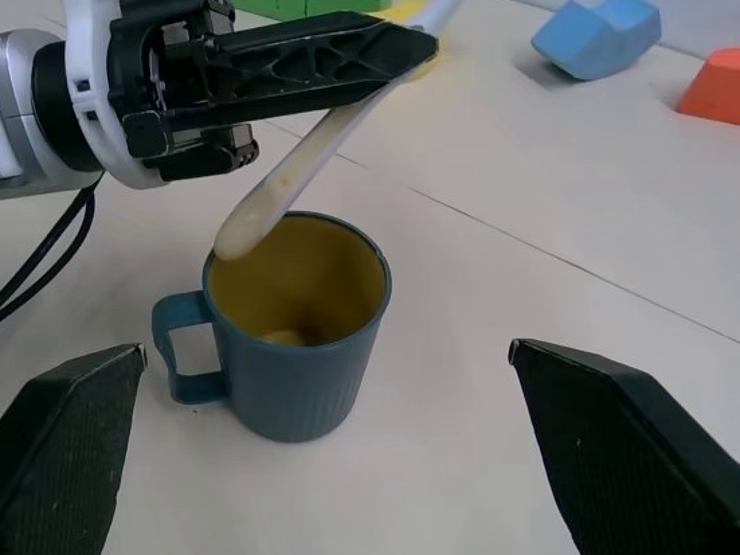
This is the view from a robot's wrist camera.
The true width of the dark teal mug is 7.7 cm.
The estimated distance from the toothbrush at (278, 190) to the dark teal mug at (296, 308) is 10.1 cm.
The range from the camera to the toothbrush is 18.5 cm.
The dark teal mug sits 27.8 cm from the camera.
